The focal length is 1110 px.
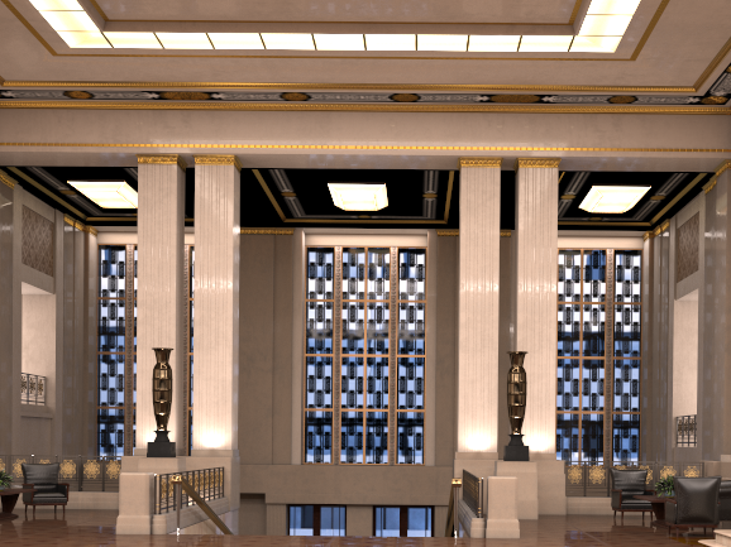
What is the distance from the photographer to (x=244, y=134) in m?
20.5

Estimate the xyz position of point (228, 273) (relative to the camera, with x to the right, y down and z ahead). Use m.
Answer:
(-2.45, 0.02, 20.32)

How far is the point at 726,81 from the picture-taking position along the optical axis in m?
18.8

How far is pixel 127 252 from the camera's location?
27990mm

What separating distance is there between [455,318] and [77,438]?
9.40 m

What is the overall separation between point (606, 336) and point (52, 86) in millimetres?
14095

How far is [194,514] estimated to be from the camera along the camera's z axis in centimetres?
1639

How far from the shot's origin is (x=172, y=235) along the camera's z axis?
2047cm

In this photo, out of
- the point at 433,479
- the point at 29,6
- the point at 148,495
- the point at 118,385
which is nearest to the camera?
the point at 148,495

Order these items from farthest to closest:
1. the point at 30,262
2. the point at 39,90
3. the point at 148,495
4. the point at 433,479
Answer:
the point at 433,479 > the point at 30,262 > the point at 39,90 > the point at 148,495

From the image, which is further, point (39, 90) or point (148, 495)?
point (39, 90)

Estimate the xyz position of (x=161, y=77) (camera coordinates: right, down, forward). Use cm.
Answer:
(-340, -321, 1954)

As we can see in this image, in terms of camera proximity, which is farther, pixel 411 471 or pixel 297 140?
pixel 411 471

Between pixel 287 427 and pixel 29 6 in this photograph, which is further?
pixel 287 427

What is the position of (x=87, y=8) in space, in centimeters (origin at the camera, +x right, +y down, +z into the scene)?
(-390, -367, 1671)

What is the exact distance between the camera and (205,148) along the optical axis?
20.5 metres

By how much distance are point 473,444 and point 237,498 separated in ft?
14.6

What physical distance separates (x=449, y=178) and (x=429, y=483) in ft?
24.5

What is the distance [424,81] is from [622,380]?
10.9 metres

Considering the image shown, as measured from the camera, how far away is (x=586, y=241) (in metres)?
27.5

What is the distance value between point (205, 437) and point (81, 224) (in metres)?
9.11

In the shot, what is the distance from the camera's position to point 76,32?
692 inches

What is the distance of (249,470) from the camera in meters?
26.1
